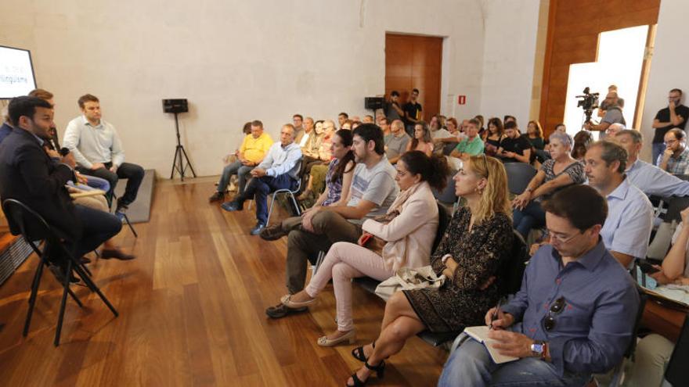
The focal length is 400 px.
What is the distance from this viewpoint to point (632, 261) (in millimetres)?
1967

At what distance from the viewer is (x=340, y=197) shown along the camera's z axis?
346 cm

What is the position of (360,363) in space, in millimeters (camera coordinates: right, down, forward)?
(92, 980, 2309)

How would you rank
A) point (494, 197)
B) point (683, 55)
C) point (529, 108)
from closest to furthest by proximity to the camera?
point (494, 197)
point (683, 55)
point (529, 108)

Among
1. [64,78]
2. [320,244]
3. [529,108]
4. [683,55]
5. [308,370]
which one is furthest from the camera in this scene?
[529,108]

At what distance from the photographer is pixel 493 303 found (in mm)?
1907

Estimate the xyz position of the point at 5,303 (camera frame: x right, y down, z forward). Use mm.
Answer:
(-2561, 835, 3041)

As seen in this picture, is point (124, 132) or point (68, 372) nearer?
point (68, 372)

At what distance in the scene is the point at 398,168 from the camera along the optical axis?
7.72ft

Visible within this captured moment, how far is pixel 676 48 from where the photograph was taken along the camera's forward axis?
5992 millimetres

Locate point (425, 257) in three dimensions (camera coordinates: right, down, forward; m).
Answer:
(0.46, 0.36, 2.26)

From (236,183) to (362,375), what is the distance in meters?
4.97

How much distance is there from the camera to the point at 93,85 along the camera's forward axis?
7184 mm

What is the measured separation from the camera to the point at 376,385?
6.93 feet

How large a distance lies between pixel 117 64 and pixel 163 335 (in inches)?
253

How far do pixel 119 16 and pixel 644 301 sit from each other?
8452mm

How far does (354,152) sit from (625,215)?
1794mm

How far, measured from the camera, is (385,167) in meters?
2.95

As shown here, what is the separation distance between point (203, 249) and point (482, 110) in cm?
880

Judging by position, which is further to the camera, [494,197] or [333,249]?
[333,249]

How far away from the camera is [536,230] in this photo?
3484mm

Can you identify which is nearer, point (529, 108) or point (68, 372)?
point (68, 372)

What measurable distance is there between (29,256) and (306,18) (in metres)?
6.66
